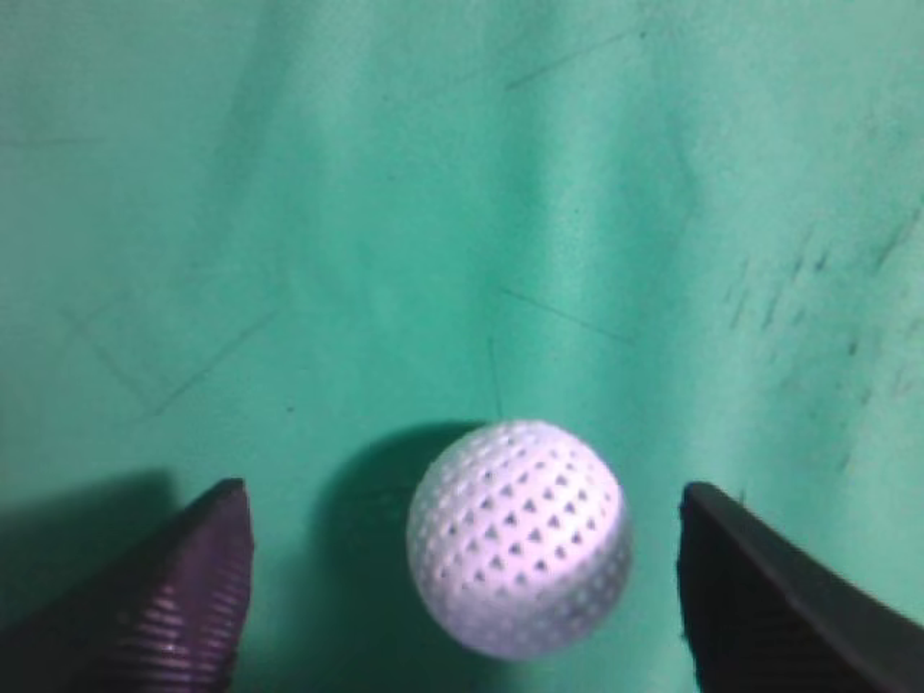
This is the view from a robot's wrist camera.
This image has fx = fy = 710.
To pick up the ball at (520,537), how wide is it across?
38 millimetres
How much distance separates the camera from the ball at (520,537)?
114 millimetres
